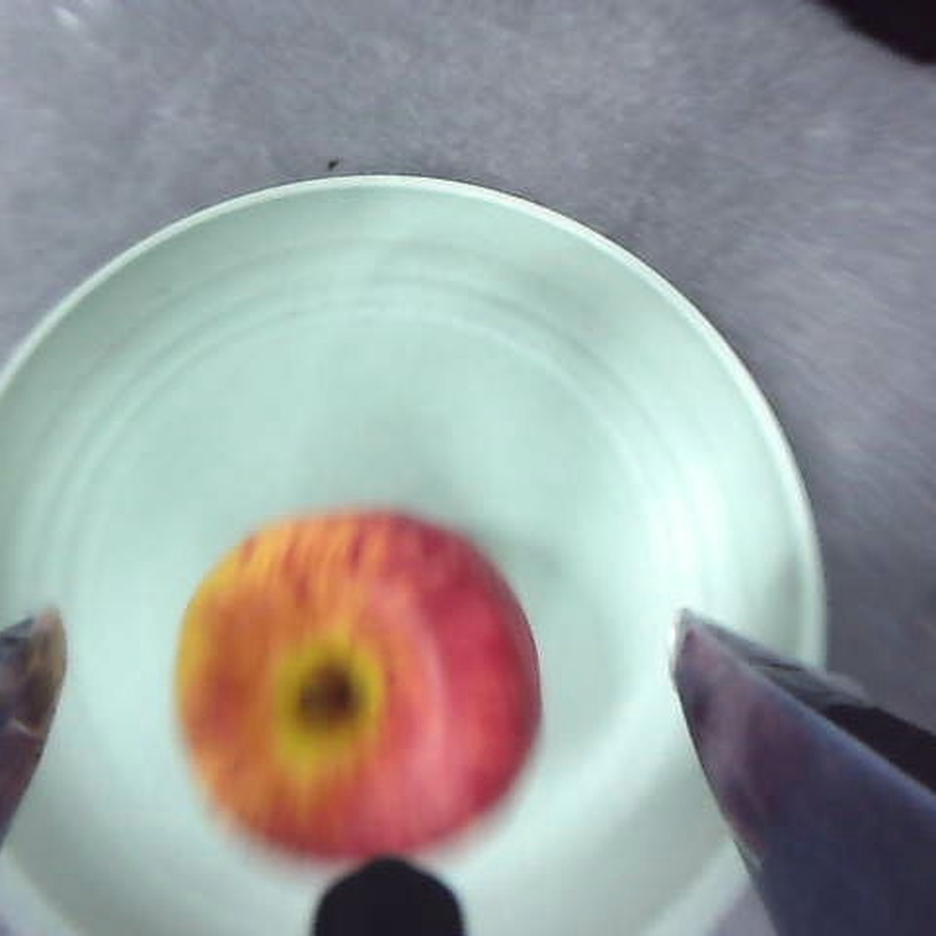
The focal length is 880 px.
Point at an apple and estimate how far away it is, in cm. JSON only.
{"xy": [361, 687], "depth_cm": 14.8}
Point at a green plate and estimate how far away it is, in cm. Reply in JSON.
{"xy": [433, 350], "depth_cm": 22.9}
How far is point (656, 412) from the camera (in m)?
0.21
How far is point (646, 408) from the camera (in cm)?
21.0
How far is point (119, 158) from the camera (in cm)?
26.5
